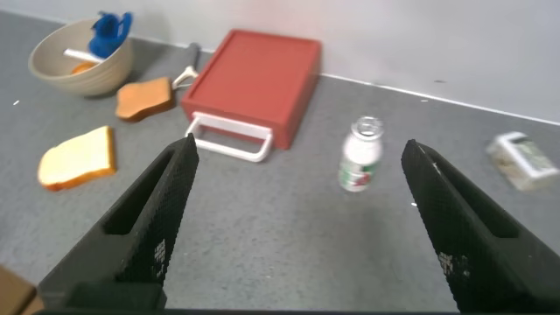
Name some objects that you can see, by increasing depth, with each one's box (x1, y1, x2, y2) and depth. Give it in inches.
- white bottle: [339, 116, 383, 192]; 14.2 in
- red box: [181, 30, 321, 150]; 19.8 in
- bread slice: [38, 126, 116, 191]; 20.3 in
- blue toy: [88, 11, 132, 58]; 22.1 in
- bread slice: [116, 77, 173, 122]; 22.7 in
- beige bowl: [28, 19, 133, 95]; 23.5 in
- black handled tool: [172, 43, 200, 90]; 26.0 in

